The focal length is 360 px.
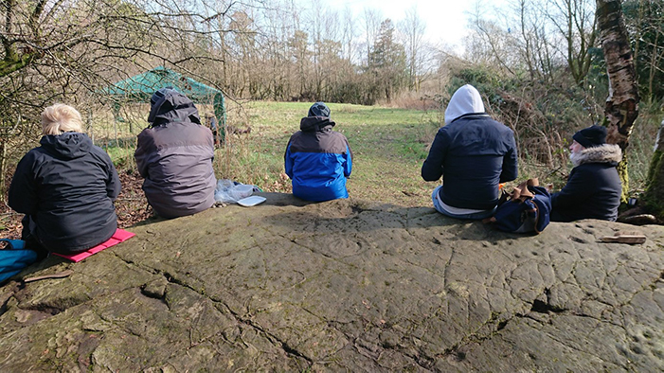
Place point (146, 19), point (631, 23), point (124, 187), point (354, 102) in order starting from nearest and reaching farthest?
point (146, 19), point (124, 187), point (631, 23), point (354, 102)

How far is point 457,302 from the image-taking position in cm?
239

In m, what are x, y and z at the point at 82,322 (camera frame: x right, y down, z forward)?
(-1.60, 0.87, 2.29)

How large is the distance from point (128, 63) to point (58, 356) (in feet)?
16.4

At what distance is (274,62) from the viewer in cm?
876

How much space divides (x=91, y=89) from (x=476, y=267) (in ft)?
16.5

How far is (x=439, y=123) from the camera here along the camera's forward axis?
12.5m

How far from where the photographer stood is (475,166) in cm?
330

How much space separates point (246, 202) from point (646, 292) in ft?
12.4

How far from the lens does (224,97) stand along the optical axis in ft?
23.0

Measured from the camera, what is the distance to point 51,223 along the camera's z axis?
9.40 feet

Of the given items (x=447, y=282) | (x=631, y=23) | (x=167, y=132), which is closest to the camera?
(x=447, y=282)

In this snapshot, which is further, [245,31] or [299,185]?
[245,31]

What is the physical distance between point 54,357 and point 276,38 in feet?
19.5

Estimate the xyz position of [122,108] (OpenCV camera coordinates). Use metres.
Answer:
(-3.49, -1.30, 5.96)

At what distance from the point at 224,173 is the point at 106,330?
180 inches

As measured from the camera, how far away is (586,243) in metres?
3.06

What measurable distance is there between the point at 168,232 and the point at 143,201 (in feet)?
10.6

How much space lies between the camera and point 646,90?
9.97 m

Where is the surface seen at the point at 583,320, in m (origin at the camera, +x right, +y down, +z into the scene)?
(1.56, 0.83, 2.21)

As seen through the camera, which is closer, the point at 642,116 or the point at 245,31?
the point at 245,31

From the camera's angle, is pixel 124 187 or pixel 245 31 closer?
pixel 245 31

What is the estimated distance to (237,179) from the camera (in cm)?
669
